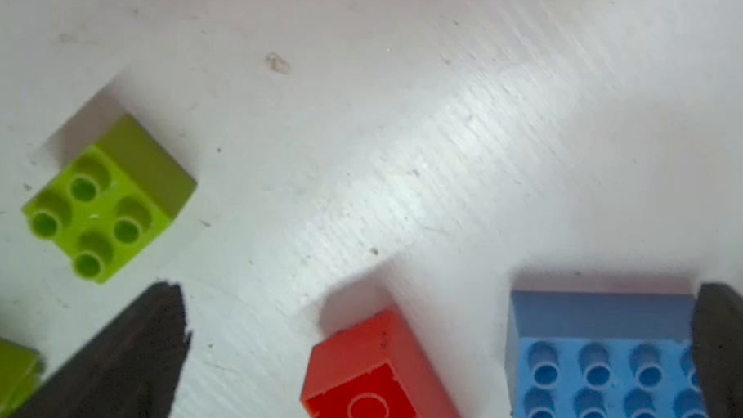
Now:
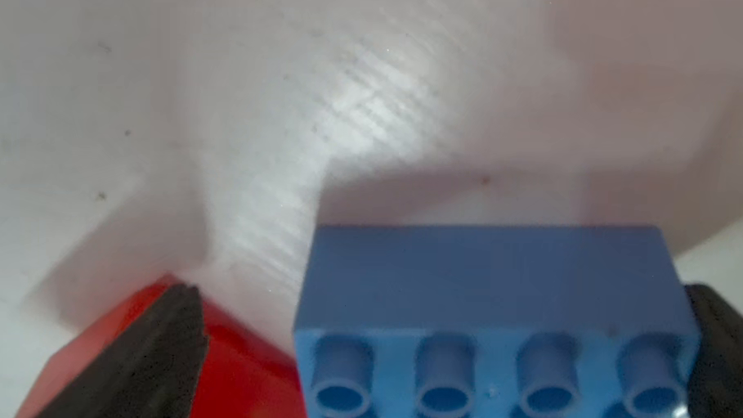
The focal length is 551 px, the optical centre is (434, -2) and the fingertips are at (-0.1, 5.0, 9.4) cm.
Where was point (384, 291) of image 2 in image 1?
[563, 320]
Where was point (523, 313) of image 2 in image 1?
[630, 333]
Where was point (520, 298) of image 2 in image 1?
[628, 326]
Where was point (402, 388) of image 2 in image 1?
[573, 372]
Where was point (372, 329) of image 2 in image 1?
[560, 338]
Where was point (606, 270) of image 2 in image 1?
[668, 314]
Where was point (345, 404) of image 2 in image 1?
[547, 379]
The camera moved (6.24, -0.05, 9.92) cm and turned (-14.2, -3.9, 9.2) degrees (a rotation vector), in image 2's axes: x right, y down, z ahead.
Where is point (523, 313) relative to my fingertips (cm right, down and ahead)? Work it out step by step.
In image 1: (630, 333)
Lens distortion: small, but non-square pixels can throw off triangulation
Depth by eye ≈ 8.6 cm
Right of the camera ≈ 1.4 cm
Down from the camera ≈ 4.6 cm
Offset = (right, down, depth) − fingertips = (1.4, 4.6, 8.6) − (-0.1, 5.0, 9.4) = (1.5, -0.4, -0.8) cm
Between the fingers? yes
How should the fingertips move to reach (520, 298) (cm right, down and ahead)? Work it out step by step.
In image 1: (628, 326)
Lens distortion: small, but non-square pixels can throw off triangulation
Depth by eye ≈ 8.8 cm
Right of the camera ≈ 1.4 cm
Down from the camera ≈ 4.5 cm
Offset = (right, down, depth) − fingertips = (1.4, 4.5, 8.8) − (-0.1, 5.0, 9.4) = (1.5, -0.5, -0.6) cm
Between the fingers? yes
